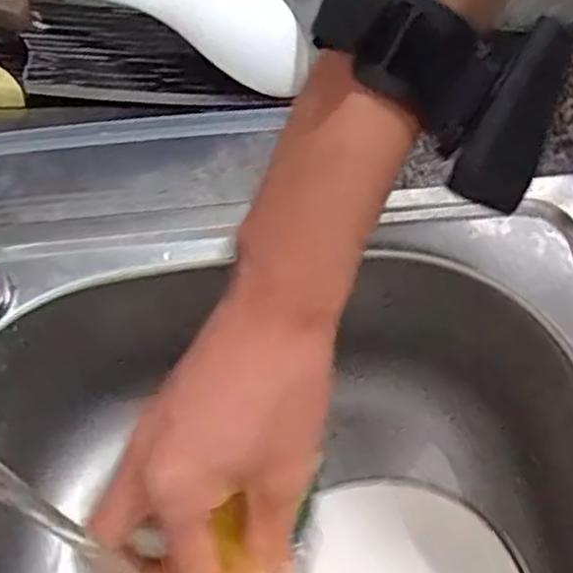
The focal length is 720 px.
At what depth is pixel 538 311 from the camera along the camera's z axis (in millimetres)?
336

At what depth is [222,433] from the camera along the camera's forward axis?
262 mm

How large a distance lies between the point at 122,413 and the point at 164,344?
2.27 inches

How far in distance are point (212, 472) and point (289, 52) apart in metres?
0.23

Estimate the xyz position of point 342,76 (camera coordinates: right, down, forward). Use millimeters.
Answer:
(20, -74, 250)

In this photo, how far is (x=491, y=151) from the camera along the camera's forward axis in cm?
25.7

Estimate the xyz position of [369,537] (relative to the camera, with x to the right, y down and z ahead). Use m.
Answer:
(0.033, 0.100, 0.289)

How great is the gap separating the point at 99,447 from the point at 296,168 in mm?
257

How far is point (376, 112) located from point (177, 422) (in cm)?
13.2

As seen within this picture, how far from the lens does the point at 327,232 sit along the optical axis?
0.26 metres

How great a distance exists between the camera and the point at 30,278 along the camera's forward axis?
0.36m

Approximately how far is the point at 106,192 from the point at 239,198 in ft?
0.23

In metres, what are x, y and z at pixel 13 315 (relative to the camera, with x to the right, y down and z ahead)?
(-0.132, 0.014, 0.352)

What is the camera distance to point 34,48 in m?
0.34

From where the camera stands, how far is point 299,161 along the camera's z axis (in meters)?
0.26

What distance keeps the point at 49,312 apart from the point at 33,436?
96 millimetres

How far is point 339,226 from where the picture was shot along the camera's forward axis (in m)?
0.26

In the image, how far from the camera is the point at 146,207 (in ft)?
1.23
